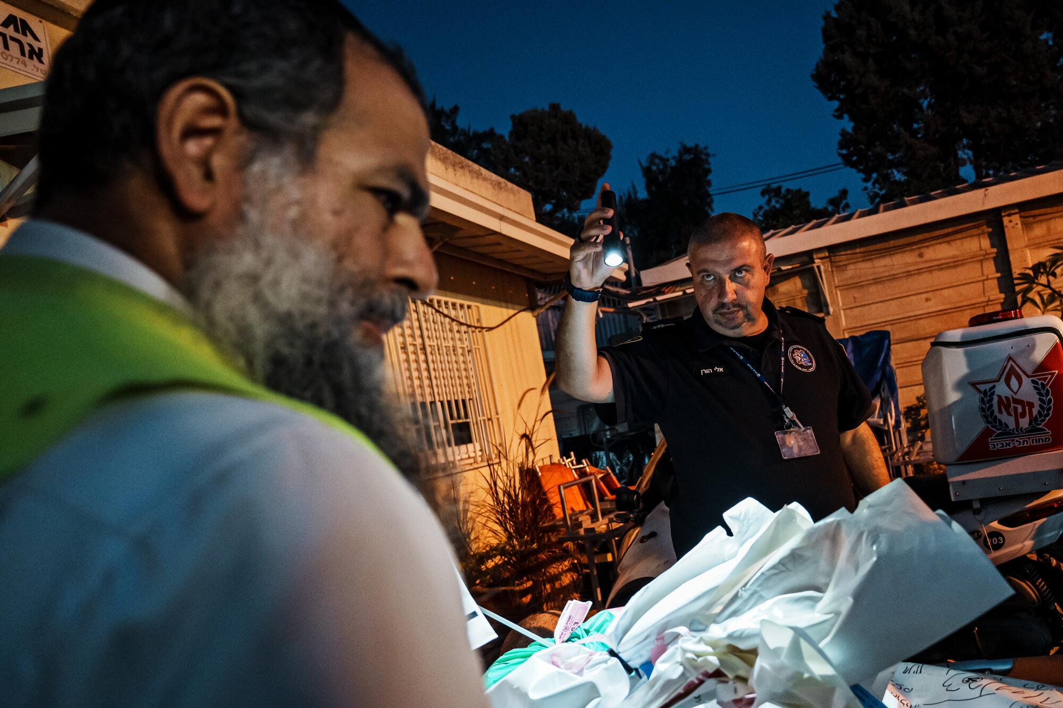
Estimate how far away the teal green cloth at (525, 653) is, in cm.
159.9
